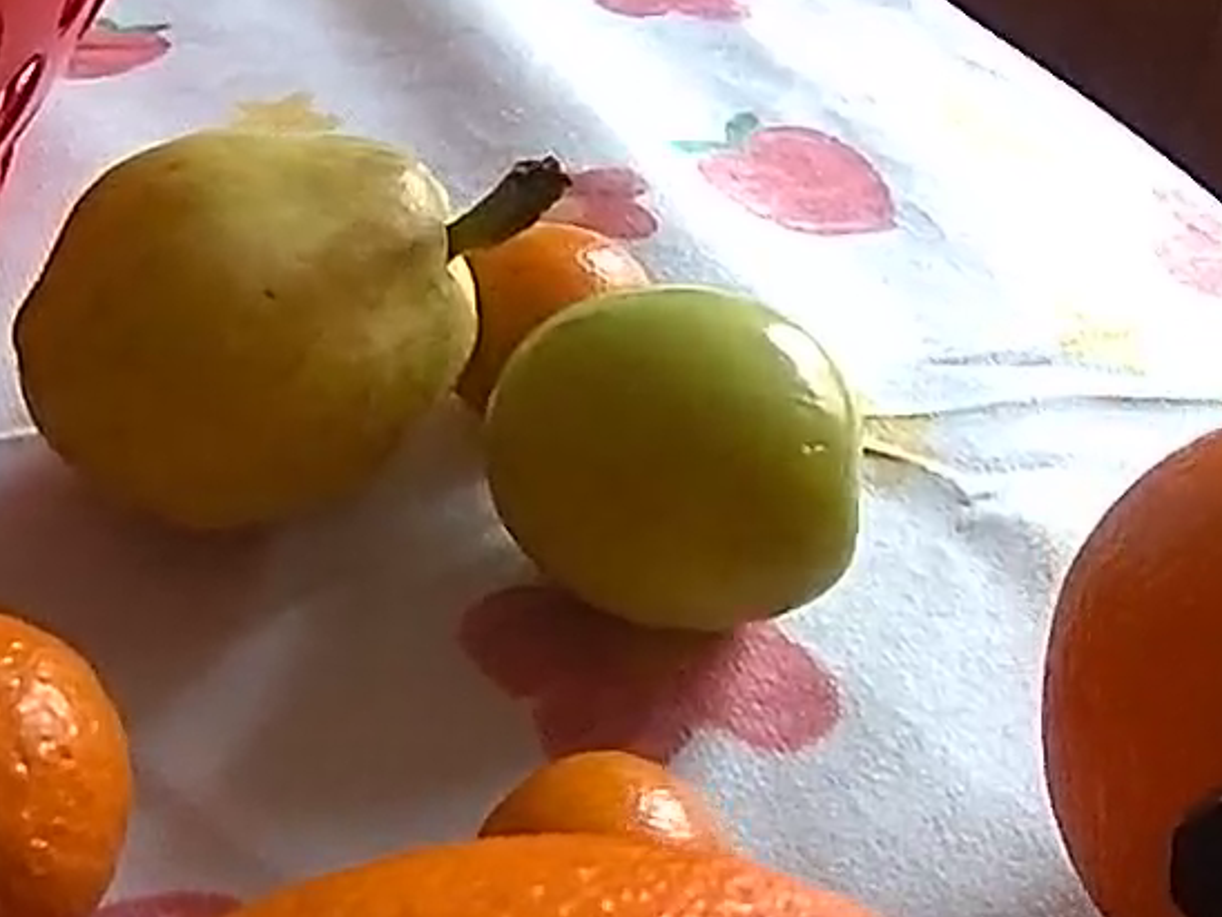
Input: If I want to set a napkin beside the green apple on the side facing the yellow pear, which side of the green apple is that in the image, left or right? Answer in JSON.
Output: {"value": "left"}
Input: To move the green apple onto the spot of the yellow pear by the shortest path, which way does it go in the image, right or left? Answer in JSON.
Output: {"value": "left"}
